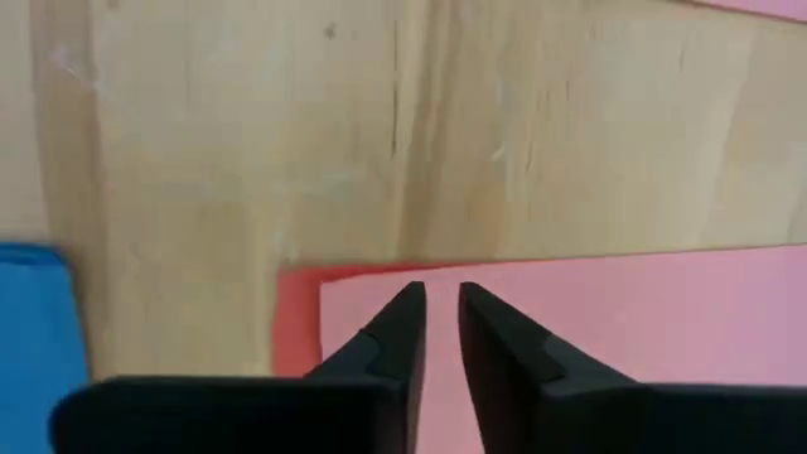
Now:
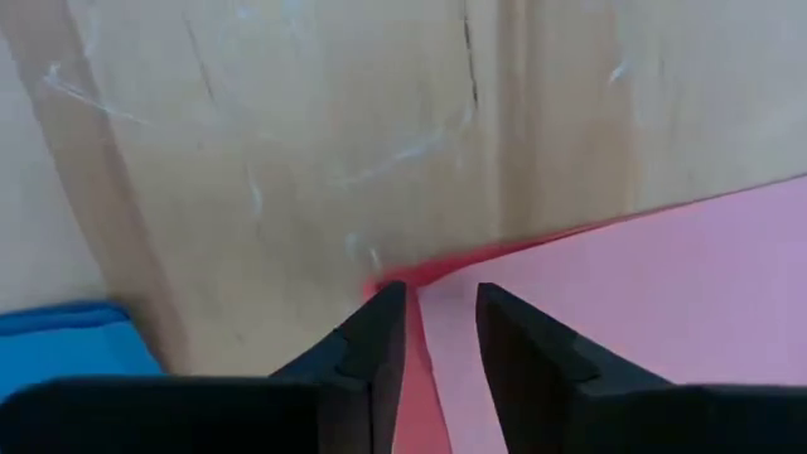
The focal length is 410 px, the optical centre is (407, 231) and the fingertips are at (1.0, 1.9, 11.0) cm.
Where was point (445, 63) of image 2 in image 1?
[375, 123]
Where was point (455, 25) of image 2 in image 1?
[387, 98]
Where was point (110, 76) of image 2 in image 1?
[109, 66]
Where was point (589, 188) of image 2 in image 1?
[469, 234]
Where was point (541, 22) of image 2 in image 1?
[449, 110]
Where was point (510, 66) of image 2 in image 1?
[422, 135]
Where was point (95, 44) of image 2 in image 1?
[104, 41]
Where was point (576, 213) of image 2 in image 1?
[457, 250]
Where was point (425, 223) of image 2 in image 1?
[339, 234]
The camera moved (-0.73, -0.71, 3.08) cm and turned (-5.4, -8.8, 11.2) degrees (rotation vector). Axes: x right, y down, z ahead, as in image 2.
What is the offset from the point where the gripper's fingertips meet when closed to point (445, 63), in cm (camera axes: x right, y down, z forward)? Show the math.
In image 1: (375, 123)
Lens distortion: small
Corrected for the turn = (375, 123) rotated by (5.4, 8.8, -11.2) degrees = (413, 84)
Shift in x = 413 − 445 = -32 px
Pixels from centre = 413 − 407 = 6 px
Depth = (focal length × move right − pixels from centre × move ahead) / shift = (410 × (-0.73) − 6 × 3.08) / (-32) = (-299.3 − 18.48) / (-32) = -317.78 / (-32) = 9.9 cm
Right of the camera = (x − centre x) × depth / focal length = (445 − 407) × 9.9 / 410 = 0.9 cm
Down from the camera = (y − centre y) × depth / focal length = (63 − 231) × 9.9 / 410 = -4.1 cm
Offset = (right, down, depth) − fingertips = (0.9, -4.1, 9.9) − (1.0, 1.9, 11.0) = (-0.1, -6.0, -1.1) cm
Between the fingers? no
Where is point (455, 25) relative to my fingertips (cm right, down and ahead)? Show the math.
In image 1: (387, 98)
Lens distortion: small
Corrected for the turn = (387, 98) rotated by (5.4, 8.8, -11.2) degrees = (420, 55)
Shift in x = 420 − 455 = -35 px
Pixels from centre = 420 − 407 = 13 px
Depth = (focal length × move right − pixels from centre × move ahead) / shift = (410 × (-0.73) − 13 × 3.08) / (-35) = (-299.3 − 40.04) / (-35) = -339.34 / (-35) = 9.7 cm
Right of the camera = (x − centre x) × depth / focal length = (455 − 407) × 9.7 / 410 = 1.1 cm
Down from the camera = (y − centre y) × depth / focal length = (25 − 231) × 9.7 / 410 = -4.9 cm
Offset = (right, down, depth) − fingertips = (1.1, -4.9, 9.7) − (1.0, 1.9, 11.0) = (0.1, -6.8, -1.3) cm
Between the fingers? no
